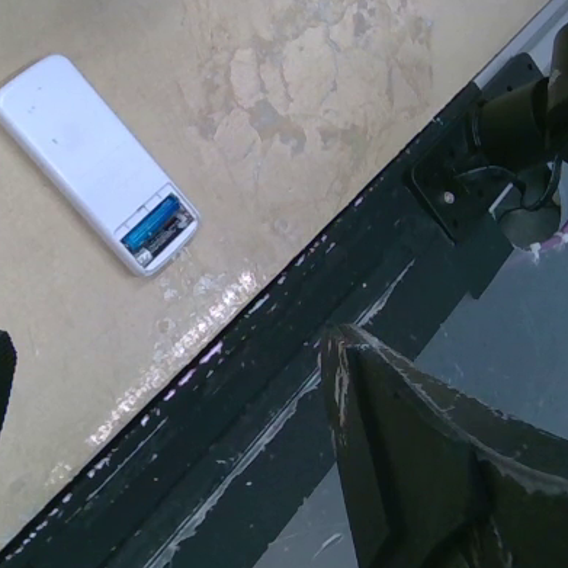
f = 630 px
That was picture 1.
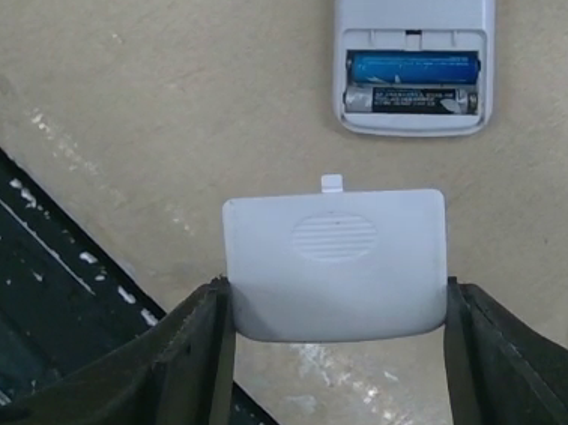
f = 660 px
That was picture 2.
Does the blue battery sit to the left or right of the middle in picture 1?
Left.
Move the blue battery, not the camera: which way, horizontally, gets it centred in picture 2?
Left.
